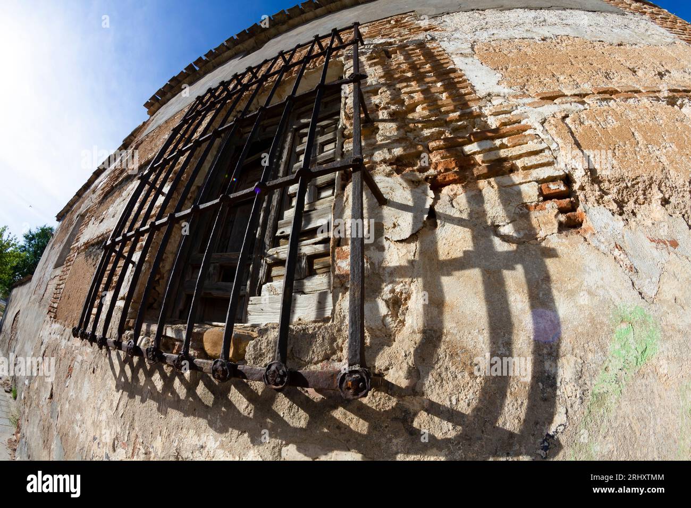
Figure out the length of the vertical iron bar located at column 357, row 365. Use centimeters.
approximately 140.0 cm
